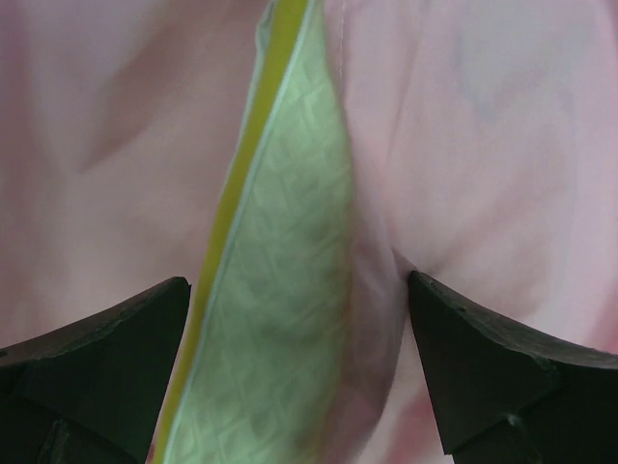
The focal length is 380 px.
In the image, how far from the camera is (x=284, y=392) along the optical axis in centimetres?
14.1

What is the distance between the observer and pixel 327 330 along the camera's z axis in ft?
0.46

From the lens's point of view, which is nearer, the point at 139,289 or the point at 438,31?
the point at 438,31

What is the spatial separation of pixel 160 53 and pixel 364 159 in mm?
106

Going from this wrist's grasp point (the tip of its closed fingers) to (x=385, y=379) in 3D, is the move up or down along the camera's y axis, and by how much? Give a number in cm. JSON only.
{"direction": "down", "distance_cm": 3.6}

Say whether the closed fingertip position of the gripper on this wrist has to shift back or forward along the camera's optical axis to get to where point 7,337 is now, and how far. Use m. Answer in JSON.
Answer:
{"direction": "forward", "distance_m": 0.033}

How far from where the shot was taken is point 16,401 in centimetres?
6.3

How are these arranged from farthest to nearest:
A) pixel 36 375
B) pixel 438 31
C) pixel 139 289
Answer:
pixel 139 289, pixel 438 31, pixel 36 375

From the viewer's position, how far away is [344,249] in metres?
0.14

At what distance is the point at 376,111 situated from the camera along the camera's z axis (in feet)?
0.43

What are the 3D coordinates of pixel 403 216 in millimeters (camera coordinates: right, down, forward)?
(35, -7, 144)

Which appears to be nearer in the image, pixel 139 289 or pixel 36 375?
pixel 36 375

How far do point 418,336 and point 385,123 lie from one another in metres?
0.08

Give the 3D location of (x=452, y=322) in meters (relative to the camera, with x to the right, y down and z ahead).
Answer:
(0.039, 0.024, 0.105)

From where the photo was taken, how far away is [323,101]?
12.4 centimetres

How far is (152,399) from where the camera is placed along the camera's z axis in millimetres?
115

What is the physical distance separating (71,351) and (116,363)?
0.73 inches

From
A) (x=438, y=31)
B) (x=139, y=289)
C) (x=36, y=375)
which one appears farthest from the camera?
(x=139, y=289)

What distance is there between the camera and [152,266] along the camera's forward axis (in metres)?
0.19

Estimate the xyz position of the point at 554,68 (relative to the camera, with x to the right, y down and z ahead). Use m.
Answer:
(0.091, -0.062, 0.141)

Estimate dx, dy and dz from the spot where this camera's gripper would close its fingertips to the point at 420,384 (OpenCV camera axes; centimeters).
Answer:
(5.0, 4.2, 0.7)

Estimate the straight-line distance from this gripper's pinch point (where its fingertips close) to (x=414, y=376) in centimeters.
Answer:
6.2

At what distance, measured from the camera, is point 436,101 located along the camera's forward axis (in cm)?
13.8

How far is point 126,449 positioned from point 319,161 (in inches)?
3.95

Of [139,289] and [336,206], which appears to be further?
[139,289]

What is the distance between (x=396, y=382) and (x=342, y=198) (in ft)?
0.26

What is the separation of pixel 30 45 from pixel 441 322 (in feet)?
0.66
